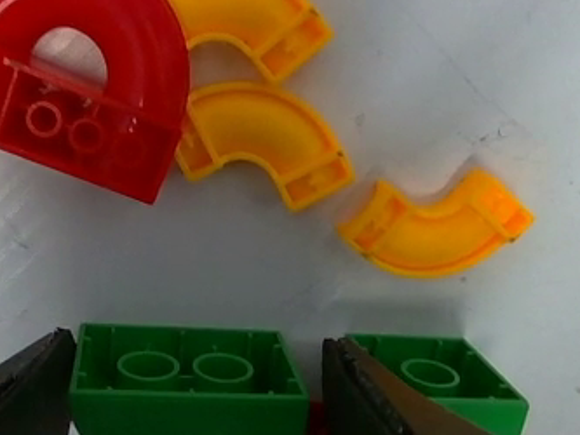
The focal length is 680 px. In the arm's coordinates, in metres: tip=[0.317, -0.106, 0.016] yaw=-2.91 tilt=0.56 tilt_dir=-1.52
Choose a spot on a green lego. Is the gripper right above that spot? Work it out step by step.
Green lego: pixel (169, 402)
Going straight down, the gripper lands at: (197, 349)
Error right in the picture ≈ -0.006 m
Error up in the picture ≈ 0.001 m
Picture right, in the arm's axes = (cos(yaw), sin(yaw)) = (cos(-2.91), sin(-2.91)) = (-0.973, -0.230)
Picture up, in the arm's axes = (-sin(yaw), cos(yaw)) = (0.230, -0.973)
Move = error right × picture right + error up × picture up = -0.006 × (-0.973, -0.230) + 0.001 × (0.230, -0.973) = (0.006, 0.000) m
Goal = tip + move = (0.317, -0.106) + (0.006, 0.000) = (0.323, -0.106) m
Distance to move = √(0.006² + 0.000²) = 0.006 m
Lined up (within 0.02 m)? 0.006 < 0.02, so yes
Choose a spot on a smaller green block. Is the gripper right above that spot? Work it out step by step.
Smaller green block: pixel (445, 369)
Going straight down, the gripper lands at: (197, 349)
Error right in the picture ≈ 0.056 m
Error up in the picture ≈ -0.006 m
Picture right, in the arm's axes = (cos(yaw), sin(yaw)) = (cos(-2.91), sin(-2.91)) = (-0.973, -0.230)
Picture up, in the arm's axes = (-sin(yaw), cos(yaw)) = (0.230, -0.973)
Move = error right × picture right + error up × picture up = 0.056 × (-0.973, -0.230) + (-0.006) × (0.230, -0.973) = (-0.056, -0.007) m
Goal = tip + move = (0.317, -0.106) + (-0.056, -0.007) = (0.261, -0.113) m
Distance to move = √((-0.056)² + (-0.007)²) = 0.056 m
Lined up (within 0.02 m)? 0.056 ≥ 0.02, so no
